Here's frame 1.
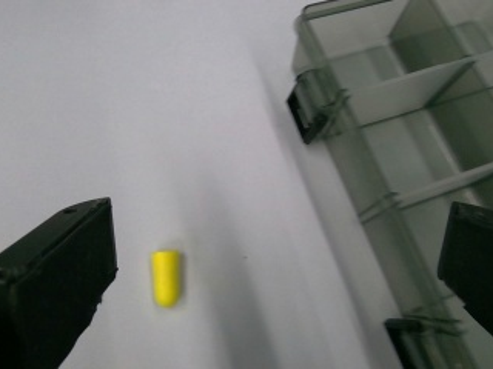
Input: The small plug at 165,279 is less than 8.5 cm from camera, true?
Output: No
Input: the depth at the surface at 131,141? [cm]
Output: About 18 cm from the camera.
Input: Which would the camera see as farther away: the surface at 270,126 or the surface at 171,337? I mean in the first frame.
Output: Looks like the surface at 270,126.
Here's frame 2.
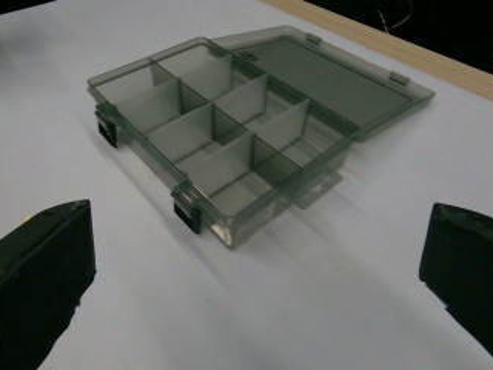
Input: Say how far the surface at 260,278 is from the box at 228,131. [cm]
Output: Close to 12 cm.
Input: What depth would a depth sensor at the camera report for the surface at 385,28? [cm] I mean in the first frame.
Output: I'd say 19 cm.
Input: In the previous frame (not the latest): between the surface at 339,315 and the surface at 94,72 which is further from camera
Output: The surface at 94,72.
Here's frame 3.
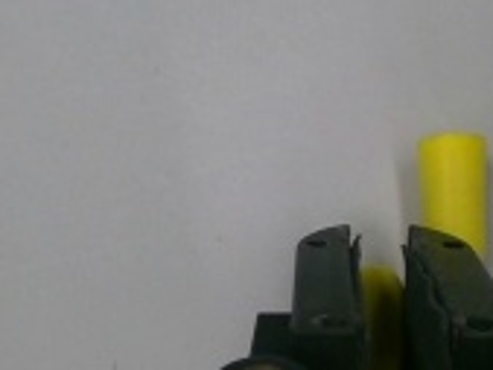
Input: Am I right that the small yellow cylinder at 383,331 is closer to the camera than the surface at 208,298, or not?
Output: Yes
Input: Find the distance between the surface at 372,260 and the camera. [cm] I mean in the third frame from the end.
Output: 16 cm or so.
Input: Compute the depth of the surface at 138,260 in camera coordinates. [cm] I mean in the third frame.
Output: It's about 12 cm away.
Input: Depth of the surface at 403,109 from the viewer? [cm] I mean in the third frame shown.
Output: Around 12 cm.
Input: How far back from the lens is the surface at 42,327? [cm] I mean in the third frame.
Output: That's 12 cm.
